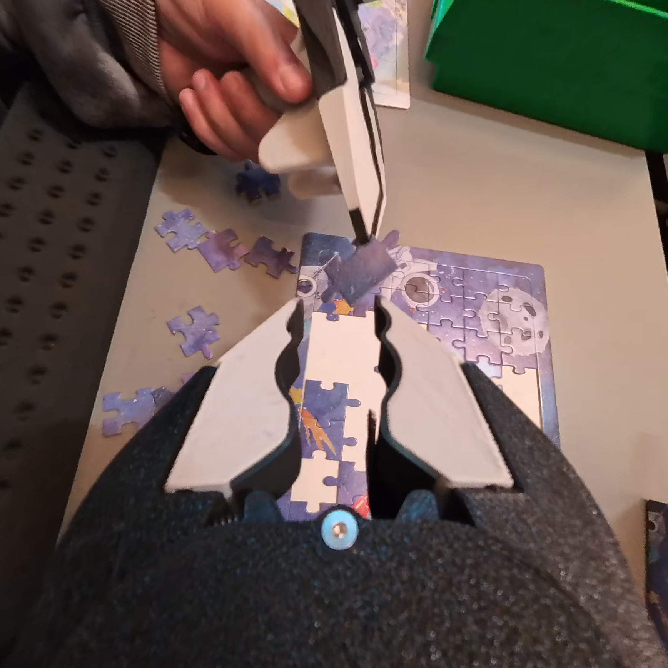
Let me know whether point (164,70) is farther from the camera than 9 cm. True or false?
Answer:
true
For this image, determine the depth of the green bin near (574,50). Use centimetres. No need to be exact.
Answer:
25 cm
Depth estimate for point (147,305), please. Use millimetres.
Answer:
234 mm
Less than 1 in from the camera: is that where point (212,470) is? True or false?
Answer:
false
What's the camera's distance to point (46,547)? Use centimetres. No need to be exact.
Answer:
19 cm
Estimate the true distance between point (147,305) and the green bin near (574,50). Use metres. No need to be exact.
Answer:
0.40 m
